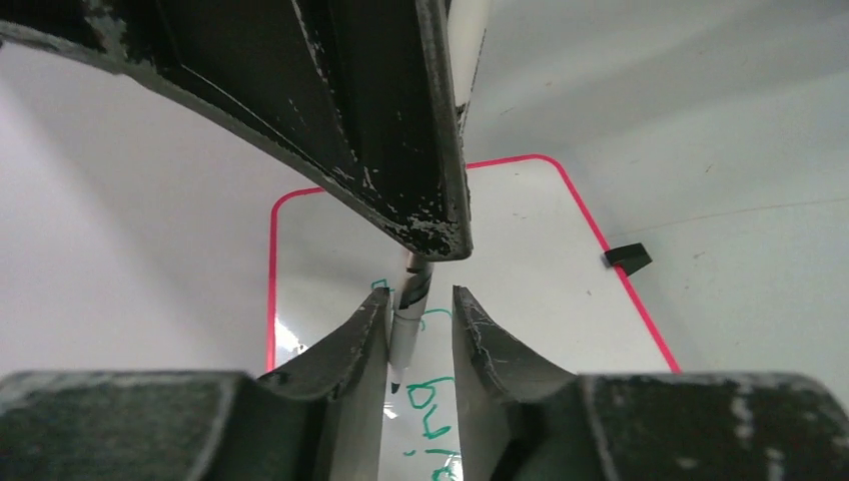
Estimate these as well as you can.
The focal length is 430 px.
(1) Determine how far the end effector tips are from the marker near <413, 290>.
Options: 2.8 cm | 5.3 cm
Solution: 2.8 cm
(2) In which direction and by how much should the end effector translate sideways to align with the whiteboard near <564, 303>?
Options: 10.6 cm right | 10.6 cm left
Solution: 10.6 cm right
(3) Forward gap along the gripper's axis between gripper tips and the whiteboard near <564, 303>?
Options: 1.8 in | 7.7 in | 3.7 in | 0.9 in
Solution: 3.7 in
